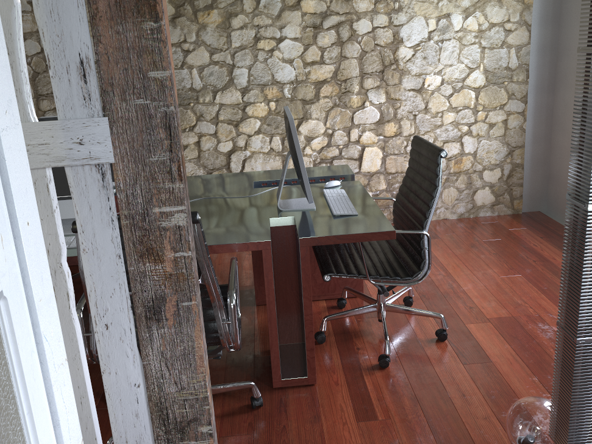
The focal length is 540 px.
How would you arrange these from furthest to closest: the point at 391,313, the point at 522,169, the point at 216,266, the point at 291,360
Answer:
1. the point at 522,169
2. the point at 216,266
3. the point at 391,313
4. the point at 291,360

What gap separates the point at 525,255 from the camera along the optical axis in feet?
12.5

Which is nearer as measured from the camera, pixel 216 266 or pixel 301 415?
pixel 301 415

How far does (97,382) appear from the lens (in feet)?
8.84

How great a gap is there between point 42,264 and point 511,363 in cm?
224

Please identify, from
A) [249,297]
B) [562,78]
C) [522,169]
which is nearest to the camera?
[249,297]

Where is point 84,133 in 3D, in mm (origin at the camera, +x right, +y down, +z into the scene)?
(-540, -225, 1363)

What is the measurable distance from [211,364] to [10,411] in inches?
70.3

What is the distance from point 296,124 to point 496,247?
178cm

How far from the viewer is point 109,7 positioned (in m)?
1.27

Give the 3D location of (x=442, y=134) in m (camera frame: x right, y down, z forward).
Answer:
(1.20, -0.71, 4.37)

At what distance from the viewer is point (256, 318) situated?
3193 millimetres

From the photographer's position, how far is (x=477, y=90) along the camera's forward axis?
14.1 ft

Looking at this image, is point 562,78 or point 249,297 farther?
point 562,78

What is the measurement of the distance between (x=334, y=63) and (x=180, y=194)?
3.00 metres

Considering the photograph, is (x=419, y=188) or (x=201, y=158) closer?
(x=419, y=188)

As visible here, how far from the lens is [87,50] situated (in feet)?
4.29

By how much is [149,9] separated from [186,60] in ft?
9.51

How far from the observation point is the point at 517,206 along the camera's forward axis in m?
4.62

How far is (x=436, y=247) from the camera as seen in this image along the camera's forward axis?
4.04m

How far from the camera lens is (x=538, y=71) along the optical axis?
428 cm

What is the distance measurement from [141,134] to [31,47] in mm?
3204

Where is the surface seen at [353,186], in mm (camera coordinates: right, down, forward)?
(328, -203, 3052)
